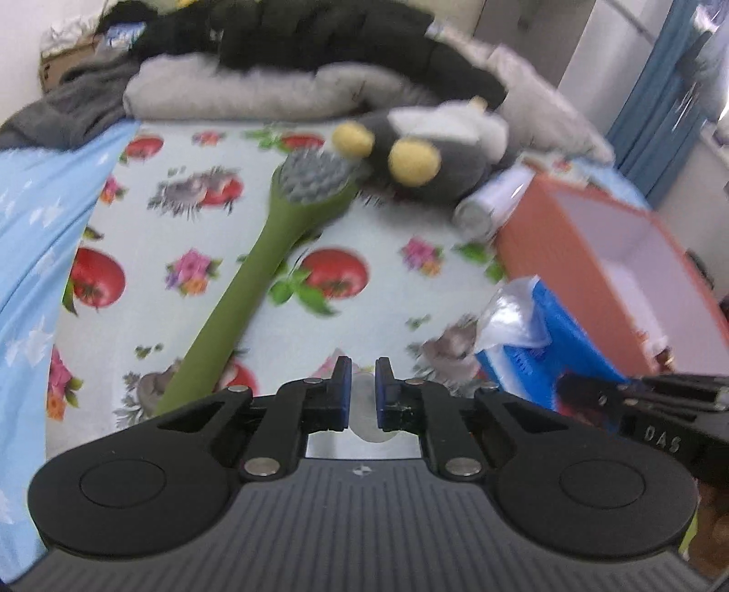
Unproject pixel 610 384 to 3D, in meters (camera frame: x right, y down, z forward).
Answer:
(0.138, 0.054, 0.149)

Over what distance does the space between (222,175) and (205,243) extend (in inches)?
4.90

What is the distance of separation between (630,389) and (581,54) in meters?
2.123

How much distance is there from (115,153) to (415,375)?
52.7cm

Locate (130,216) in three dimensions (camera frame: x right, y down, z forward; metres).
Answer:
(-0.271, -0.083, 0.324)

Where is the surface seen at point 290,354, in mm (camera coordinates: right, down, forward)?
(-62, 57, 281)

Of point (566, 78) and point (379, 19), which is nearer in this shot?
point (379, 19)

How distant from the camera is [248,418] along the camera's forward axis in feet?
0.275

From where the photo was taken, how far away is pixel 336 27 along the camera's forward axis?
499 mm

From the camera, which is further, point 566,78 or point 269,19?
point 566,78

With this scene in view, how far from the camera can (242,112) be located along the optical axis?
0.487 meters

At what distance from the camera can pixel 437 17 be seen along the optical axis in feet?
4.671

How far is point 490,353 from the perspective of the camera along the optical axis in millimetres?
195

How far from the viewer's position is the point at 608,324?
241 millimetres

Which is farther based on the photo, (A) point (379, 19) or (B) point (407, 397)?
(A) point (379, 19)

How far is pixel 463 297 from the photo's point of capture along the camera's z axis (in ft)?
1.196

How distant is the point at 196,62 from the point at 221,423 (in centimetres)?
71.9

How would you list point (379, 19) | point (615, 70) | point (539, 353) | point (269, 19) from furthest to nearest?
point (615, 70)
point (379, 19)
point (269, 19)
point (539, 353)

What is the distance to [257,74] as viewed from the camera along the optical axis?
520 millimetres

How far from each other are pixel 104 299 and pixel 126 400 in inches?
3.95

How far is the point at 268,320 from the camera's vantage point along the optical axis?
0.974 feet

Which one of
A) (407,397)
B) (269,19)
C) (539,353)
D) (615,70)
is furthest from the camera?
(615,70)

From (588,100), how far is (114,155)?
236.6 cm
